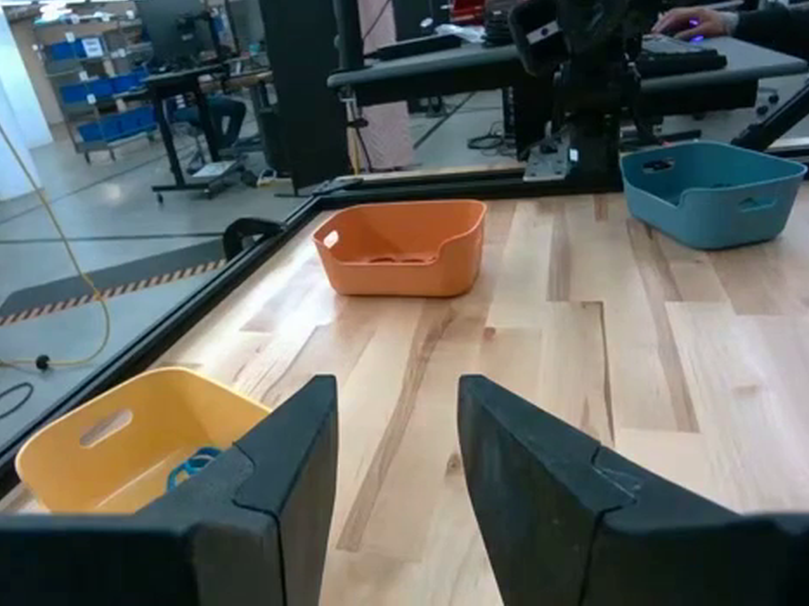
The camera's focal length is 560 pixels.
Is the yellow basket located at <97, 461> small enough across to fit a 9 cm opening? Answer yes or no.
yes
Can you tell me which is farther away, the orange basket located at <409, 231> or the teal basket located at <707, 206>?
I think the orange basket.
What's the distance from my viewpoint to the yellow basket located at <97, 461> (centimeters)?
33.0 cm or so.
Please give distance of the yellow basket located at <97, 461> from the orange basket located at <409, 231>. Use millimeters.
That's roughly 365 mm.
